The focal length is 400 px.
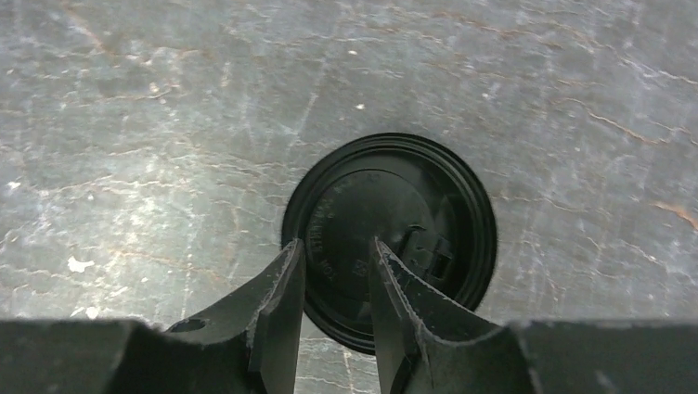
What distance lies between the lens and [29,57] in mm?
177

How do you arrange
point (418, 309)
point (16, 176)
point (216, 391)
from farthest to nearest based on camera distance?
point (16, 176) → point (418, 309) → point (216, 391)

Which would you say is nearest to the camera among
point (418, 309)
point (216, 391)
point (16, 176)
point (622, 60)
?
point (216, 391)

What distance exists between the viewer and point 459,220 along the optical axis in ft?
0.595

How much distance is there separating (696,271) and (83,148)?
32.9cm

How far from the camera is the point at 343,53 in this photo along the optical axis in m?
0.194

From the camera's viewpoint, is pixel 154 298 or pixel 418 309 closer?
pixel 418 309

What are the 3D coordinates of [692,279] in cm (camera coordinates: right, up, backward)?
(19.4, -4.7, -22.7)

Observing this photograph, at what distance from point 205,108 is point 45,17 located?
8.0cm

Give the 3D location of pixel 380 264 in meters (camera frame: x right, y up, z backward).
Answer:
(0.009, -0.020, -0.118)

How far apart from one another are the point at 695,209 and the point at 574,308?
0.087 m

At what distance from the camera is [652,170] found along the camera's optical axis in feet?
0.718

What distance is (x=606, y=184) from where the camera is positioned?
0.216 meters

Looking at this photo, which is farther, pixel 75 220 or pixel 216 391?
pixel 75 220

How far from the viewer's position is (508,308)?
21.5 cm

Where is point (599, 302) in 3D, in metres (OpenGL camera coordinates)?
(0.138, -0.058, -0.221)

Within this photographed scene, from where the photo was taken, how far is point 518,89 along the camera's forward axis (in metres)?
0.206

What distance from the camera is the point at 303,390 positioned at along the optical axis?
205 millimetres

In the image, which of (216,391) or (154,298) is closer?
(216,391)

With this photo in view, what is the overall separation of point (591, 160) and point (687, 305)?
10.4cm

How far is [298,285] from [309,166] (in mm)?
83

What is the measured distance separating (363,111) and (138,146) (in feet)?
0.354

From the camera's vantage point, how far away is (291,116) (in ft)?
0.634
